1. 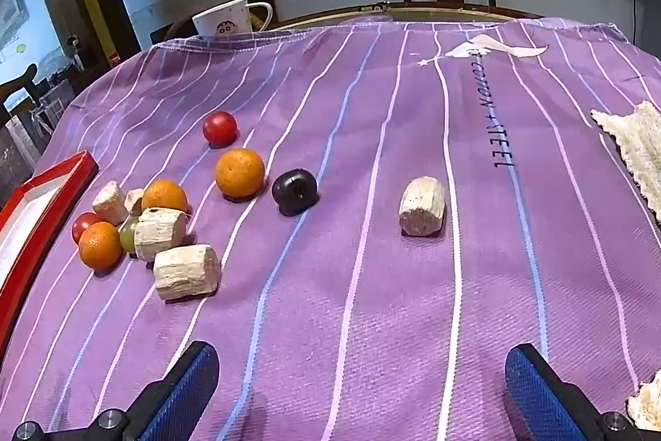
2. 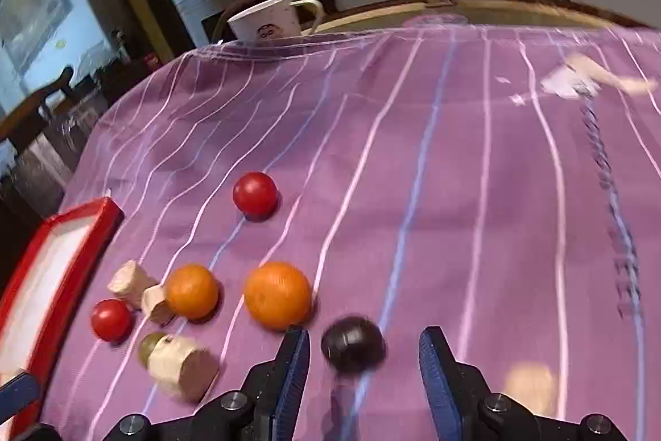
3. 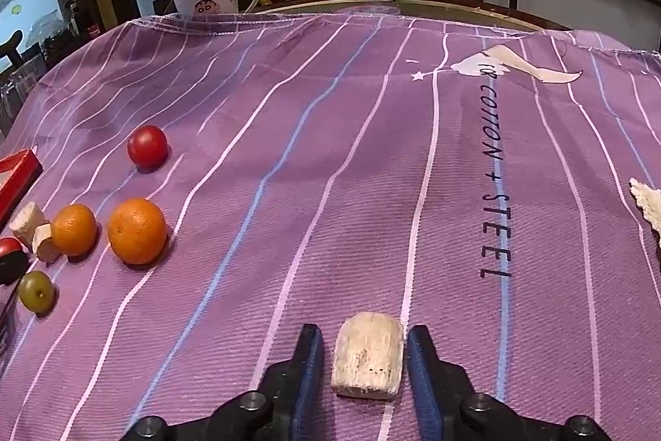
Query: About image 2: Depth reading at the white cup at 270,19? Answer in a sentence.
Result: Looking through the camera, the white cup at 270,19 is about 40.8cm away.
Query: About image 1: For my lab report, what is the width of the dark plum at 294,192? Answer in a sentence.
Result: To grasp the dark plum at 294,192, the gripper must open about 2.9cm.
